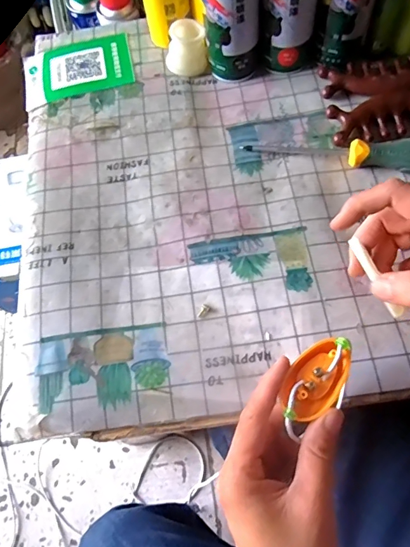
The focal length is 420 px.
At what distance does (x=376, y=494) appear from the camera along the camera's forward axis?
405 millimetres

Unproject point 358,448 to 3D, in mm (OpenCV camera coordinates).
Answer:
(156, 179, 428)

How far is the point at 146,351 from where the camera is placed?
32.4 cm

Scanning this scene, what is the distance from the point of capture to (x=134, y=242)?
1.207ft

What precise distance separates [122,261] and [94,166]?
0.105m

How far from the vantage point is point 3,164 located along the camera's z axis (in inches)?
20.03

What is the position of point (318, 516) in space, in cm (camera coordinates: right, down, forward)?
(6.2, 13.2, 22.8)

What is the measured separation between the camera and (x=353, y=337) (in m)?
0.314

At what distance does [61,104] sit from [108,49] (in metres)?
0.086

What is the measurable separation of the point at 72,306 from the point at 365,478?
327 mm

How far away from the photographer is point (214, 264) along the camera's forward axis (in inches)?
13.73

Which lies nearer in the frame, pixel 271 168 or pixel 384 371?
pixel 384 371

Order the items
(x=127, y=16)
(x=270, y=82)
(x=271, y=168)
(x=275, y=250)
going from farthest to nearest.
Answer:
(x=127, y=16)
(x=270, y=82)
(x=271, y=168)
(x=275, y=250)

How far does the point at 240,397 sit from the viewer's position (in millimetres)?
305

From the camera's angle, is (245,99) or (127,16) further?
(127,16)

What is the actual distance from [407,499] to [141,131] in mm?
432

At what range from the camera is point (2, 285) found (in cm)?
44.9

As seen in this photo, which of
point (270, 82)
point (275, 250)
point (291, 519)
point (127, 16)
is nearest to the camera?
point (291, 519)

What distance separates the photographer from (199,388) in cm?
30.9

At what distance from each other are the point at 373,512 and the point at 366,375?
0.602 feet

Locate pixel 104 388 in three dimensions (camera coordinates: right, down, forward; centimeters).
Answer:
(-7.5, 8.6, 31.4)

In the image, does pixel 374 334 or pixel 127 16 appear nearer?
pixel 374 334

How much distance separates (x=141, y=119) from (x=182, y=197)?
4.01 inches
